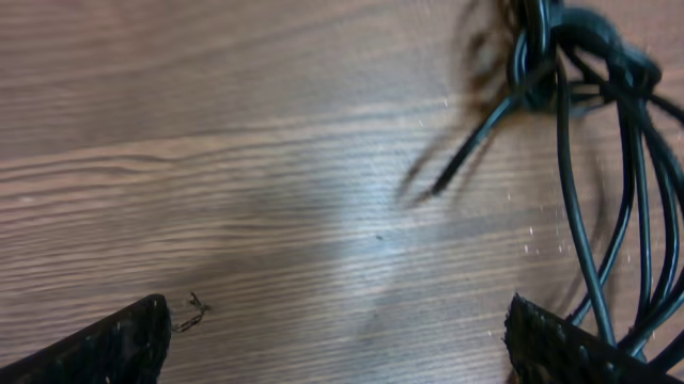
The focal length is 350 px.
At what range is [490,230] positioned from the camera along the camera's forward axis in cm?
19.5

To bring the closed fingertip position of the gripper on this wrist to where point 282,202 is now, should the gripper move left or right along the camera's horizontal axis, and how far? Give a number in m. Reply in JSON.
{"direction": "left", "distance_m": 0.032}

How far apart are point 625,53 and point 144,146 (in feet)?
0.792

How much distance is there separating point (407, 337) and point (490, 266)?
0.198 feet

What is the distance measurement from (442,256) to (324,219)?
69 mm

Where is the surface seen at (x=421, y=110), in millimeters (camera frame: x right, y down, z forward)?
(45, -47, 200)

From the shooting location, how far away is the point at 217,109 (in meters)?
0.193

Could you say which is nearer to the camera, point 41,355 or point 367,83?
point 41,355

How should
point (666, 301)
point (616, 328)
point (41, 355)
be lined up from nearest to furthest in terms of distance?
1. point (41, 355)
2. point (666, 301)
3. point (616, 328)

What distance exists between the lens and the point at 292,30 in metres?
0.201

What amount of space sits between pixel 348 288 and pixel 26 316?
0.165m

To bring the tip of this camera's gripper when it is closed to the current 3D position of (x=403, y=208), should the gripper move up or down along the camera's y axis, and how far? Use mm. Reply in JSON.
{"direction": "up", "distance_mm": 25}

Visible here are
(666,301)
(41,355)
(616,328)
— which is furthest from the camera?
(616,328)

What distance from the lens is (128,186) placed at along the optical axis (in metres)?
0.185

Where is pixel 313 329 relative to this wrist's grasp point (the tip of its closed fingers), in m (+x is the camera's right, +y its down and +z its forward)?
(-0.015, 0.038, 0.088)

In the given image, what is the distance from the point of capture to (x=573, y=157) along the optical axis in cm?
20.3

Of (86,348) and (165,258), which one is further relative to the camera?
(165,258)

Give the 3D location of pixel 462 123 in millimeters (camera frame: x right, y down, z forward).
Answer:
(69, -40, 201)

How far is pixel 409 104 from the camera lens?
0.200m

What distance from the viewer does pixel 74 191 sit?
0.183 metres

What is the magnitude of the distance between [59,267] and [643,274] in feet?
1.035

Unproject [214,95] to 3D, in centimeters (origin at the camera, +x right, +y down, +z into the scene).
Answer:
(-7.2, -5.4, 19.4)

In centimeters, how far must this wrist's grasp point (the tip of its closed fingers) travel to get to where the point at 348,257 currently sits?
9.3

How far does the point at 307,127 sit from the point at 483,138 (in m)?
0.101

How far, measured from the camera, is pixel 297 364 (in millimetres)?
181

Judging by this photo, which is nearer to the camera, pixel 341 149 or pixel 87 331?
pixel 87 331

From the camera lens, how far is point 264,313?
18.2 cm
